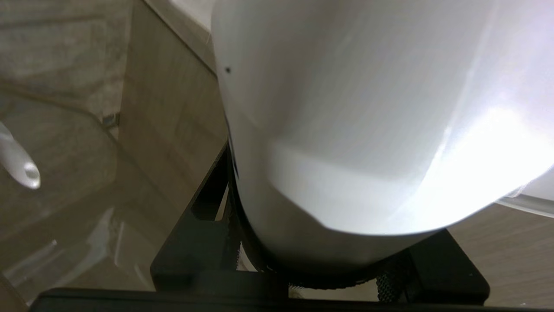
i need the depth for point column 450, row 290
About 6.8 centimetres from the camera.
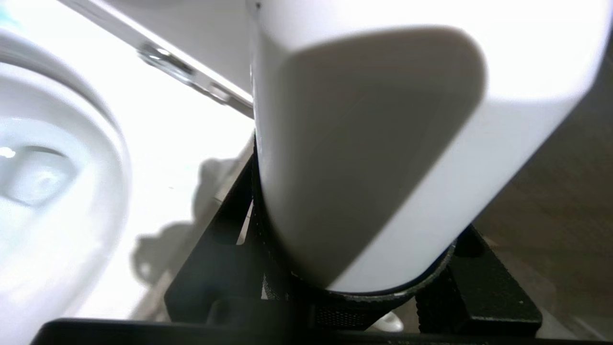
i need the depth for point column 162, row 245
About 31.6 centimetres from the camera.
